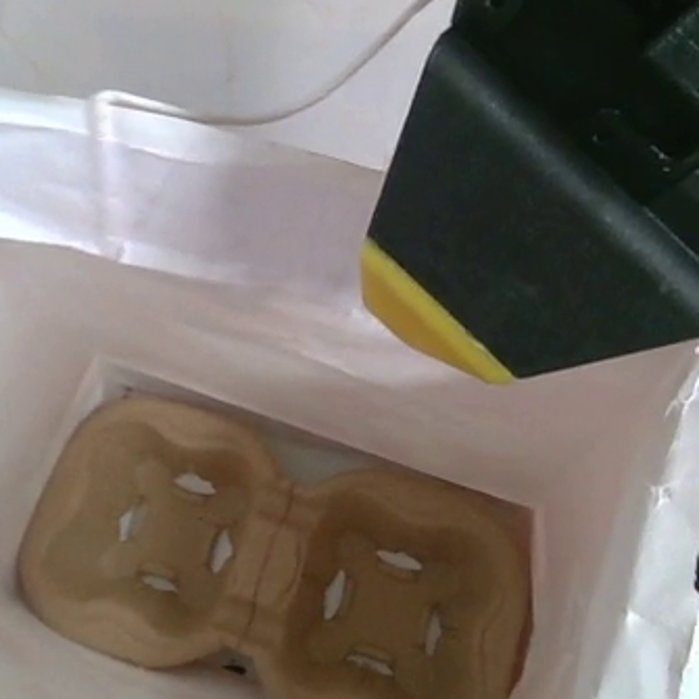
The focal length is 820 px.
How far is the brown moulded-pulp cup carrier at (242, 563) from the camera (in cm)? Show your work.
Physical span: about 22.3 cm
Edges: (40, 499), (525, 654)
Apparent span = sqrt((525 - 40)^2 + (654 - 499)^2) = 509 px
Depth = focal length * physical span / apparent span = 820 * 22.3 / 509 = 35.9 cm
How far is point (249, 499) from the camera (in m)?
0.379
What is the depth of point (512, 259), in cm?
12.9
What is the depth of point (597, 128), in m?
0.120
